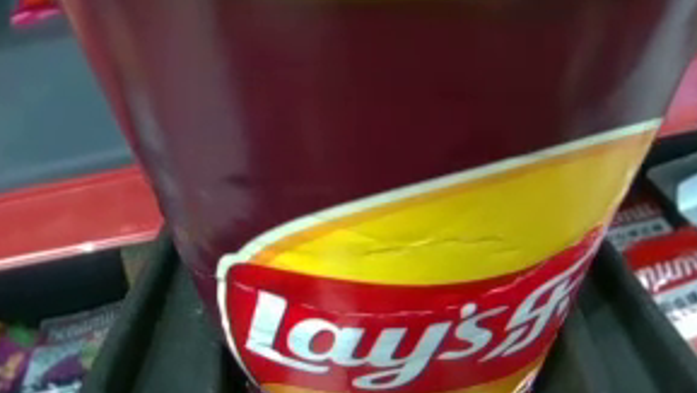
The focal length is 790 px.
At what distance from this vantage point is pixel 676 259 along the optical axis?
0.740 meters

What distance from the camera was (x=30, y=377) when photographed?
0.776 m

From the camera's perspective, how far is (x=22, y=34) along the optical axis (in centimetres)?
48.9

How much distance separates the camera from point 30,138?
0.401 m

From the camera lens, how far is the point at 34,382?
76.8 cm

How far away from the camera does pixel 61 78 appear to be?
0.442 meters

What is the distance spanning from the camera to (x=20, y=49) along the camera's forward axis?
476 mm
